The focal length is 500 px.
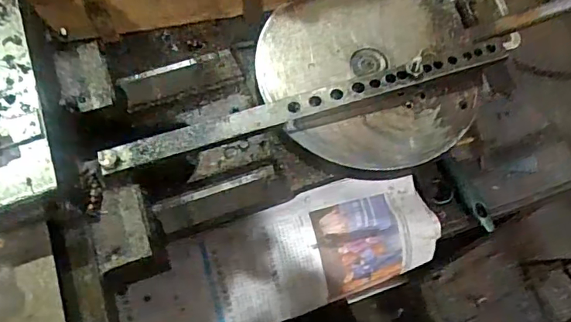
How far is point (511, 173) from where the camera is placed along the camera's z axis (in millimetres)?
533

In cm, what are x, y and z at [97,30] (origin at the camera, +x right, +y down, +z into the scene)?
(-21.5, -15.0, 56.9)

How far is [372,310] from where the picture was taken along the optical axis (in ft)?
3.775

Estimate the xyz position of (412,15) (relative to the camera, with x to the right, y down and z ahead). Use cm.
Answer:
(11.2, -12.9, 44.1)

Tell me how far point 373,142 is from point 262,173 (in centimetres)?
9.0

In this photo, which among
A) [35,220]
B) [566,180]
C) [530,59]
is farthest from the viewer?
[530,59]

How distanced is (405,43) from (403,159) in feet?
0.353

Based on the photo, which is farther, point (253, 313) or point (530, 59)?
point (530, 59)

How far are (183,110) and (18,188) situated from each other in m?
0.164

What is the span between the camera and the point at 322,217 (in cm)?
47.9

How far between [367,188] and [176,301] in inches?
8.40

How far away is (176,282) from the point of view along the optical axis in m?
0.455

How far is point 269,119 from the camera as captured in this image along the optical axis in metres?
0.381

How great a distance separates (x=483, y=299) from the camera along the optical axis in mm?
1154

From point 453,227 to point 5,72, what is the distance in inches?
16.70

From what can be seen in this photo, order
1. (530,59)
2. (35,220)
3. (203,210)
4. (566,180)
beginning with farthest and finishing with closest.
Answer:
(530,59) → (566,180) → (203,210) → (35,220)

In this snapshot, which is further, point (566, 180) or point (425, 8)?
point (566, 180)

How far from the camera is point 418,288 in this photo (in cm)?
118.3

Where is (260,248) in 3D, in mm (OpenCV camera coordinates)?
(-24, 83, 468)

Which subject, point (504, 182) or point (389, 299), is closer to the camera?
point (504, 182)

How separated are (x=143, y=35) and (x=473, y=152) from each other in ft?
1.331

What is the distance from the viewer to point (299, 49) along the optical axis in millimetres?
421

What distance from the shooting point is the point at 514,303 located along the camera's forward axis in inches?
45.89
